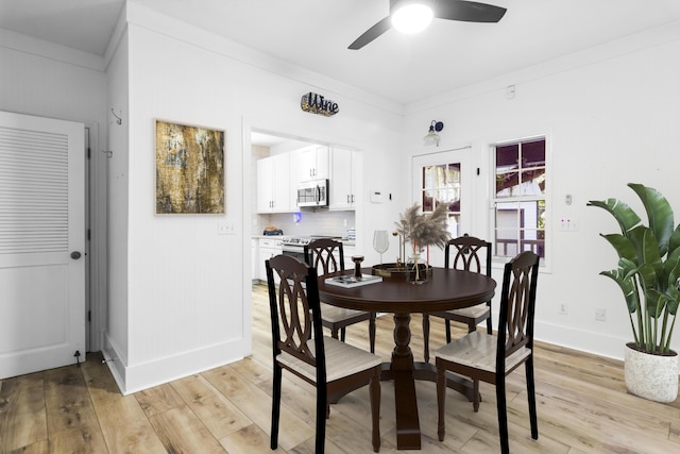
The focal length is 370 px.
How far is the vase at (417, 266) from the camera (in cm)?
235.4
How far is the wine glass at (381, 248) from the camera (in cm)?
244.3
